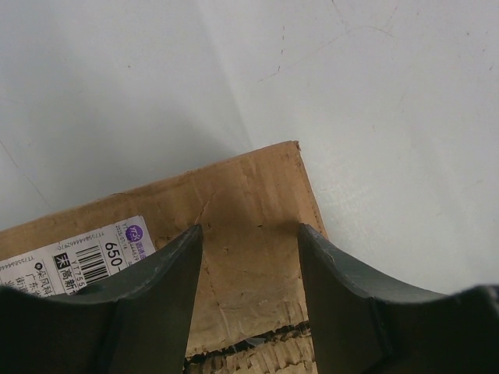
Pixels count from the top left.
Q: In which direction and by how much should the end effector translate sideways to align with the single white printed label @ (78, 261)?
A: left: 3.3 in
